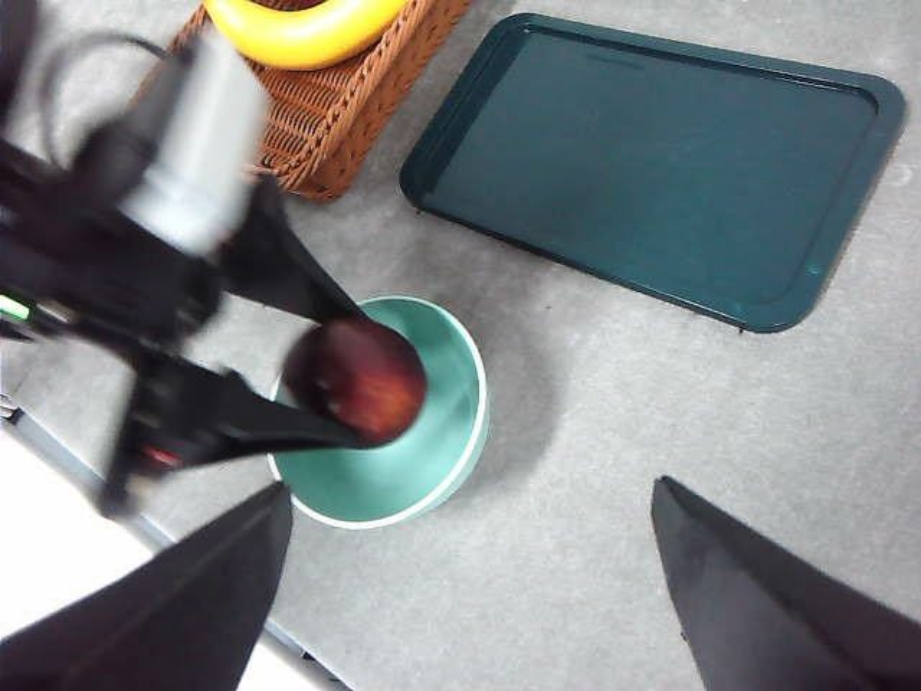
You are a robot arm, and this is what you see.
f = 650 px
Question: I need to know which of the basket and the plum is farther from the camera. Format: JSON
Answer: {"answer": "basket"}

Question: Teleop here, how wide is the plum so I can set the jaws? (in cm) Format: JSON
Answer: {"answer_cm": 6.0}

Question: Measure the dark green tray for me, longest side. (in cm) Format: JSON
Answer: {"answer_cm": 26.9}

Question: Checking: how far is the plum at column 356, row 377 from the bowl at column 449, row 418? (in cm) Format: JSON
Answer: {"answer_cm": 9.3}

